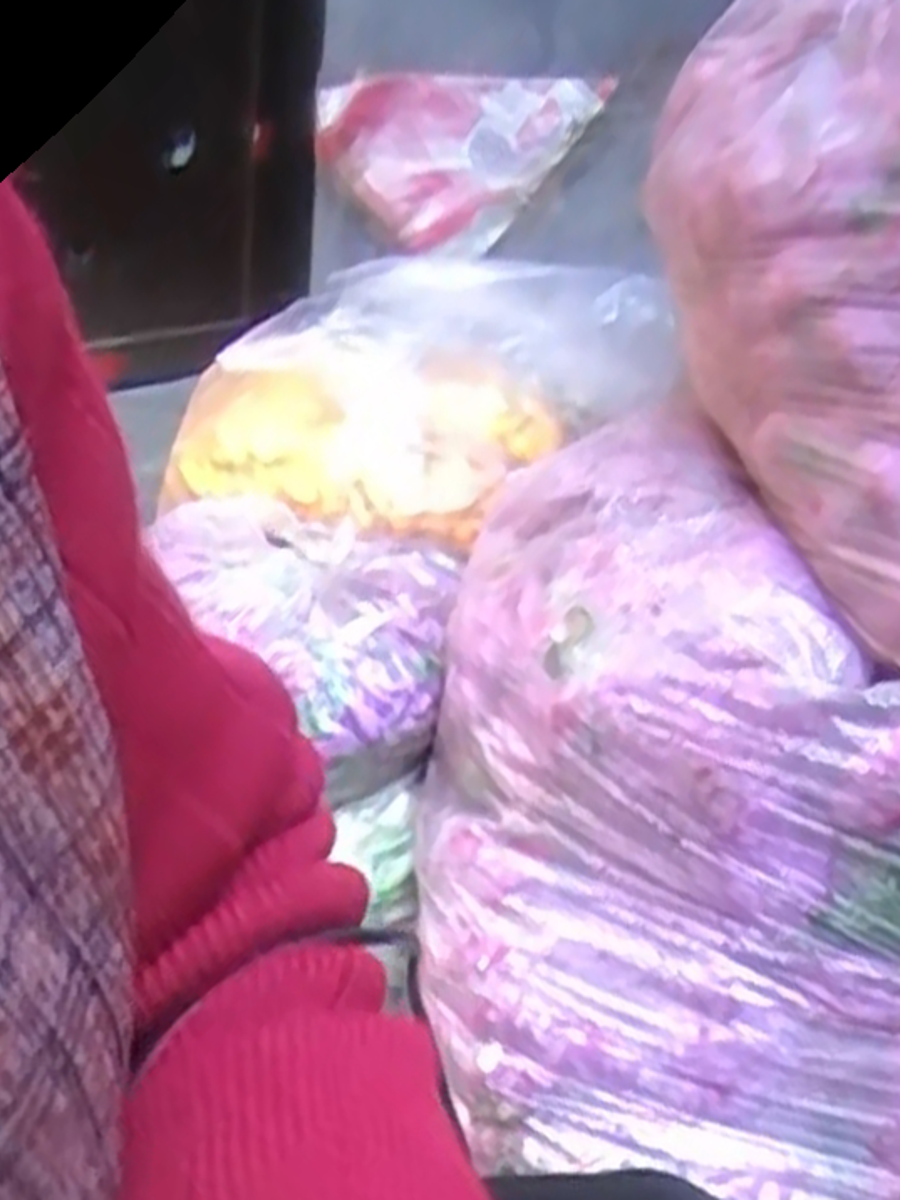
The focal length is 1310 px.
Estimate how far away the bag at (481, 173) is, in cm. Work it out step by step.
Edge pixels: (317, 95), (605, 103)
Physical size ≈ 24.0 cm
Size in pixels = √((605 − 317)² + (103 − 95)²) = 288 px
Depth = focal length × physical size ÷ size in pixels = 1310 × 24.0 ÷ 288 = 109.2 cm
